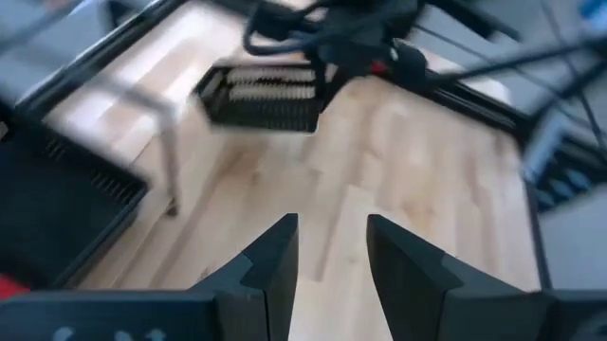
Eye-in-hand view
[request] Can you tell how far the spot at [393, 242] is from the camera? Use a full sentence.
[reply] The camera is separated from the spot at [393, 242] by 8.0 cm.
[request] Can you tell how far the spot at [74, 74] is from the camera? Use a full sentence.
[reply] The camera is separated from the spot at [74, 74] by 45.2 cm.
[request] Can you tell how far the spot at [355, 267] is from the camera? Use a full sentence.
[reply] The camera is separated from the spot at [355, 267] by 42.7 cm.
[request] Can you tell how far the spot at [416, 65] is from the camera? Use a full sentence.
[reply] The camera is separated from the spot at [416, 65] by 38.6 cm.
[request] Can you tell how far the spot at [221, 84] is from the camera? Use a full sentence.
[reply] The camera is separated from the spot at [221, 84] by 37.0 cm.
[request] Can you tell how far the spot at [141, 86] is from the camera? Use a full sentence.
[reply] The camera is separated from the spot at [141, 86] by 48.6 cm.
